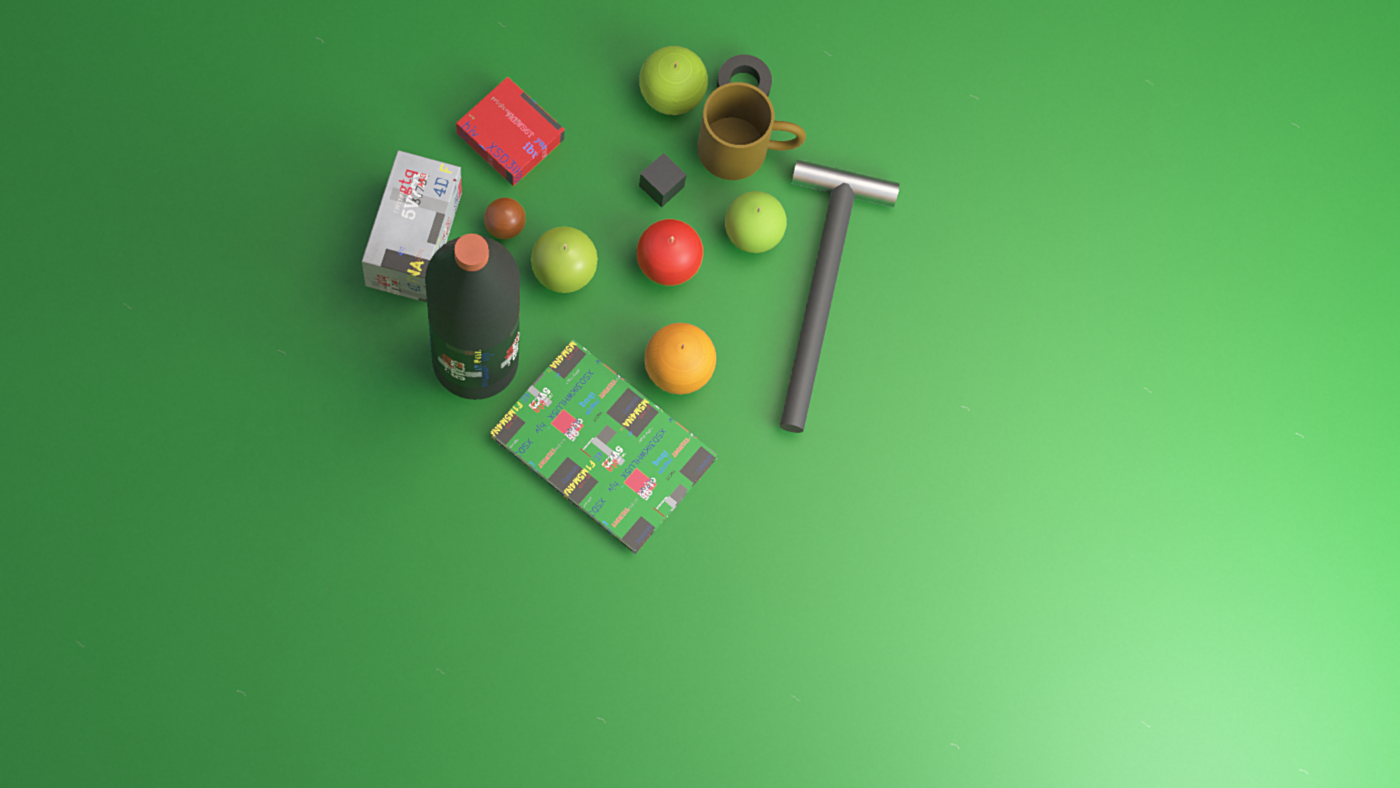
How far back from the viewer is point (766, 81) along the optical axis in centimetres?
262.5

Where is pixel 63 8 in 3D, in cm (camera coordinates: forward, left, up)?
(261.1, 66.8, 40.5)

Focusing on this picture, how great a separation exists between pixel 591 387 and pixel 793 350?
0.701 ft

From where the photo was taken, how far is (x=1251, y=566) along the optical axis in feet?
8.277

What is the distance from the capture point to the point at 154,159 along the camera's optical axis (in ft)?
8.423

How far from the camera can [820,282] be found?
2554mm

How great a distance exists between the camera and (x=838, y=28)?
2.671 m

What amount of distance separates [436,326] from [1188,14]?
0.927m

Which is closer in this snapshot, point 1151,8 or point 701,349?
point 701,349

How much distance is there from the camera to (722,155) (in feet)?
8.376

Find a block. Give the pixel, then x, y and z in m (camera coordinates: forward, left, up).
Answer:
(662,180), at (2.566, 0.039, 0.220)

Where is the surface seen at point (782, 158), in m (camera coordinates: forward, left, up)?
(2.620, -0.087, 0.248)

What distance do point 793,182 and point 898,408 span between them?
263 mm

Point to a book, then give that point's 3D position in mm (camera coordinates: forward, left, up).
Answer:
[603,446], at (2494, 97, -53)

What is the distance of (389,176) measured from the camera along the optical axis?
98.58 inches

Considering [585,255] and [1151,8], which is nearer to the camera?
[585,255]

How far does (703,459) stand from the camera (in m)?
2.498

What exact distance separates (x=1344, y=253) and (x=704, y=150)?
0.688 meters
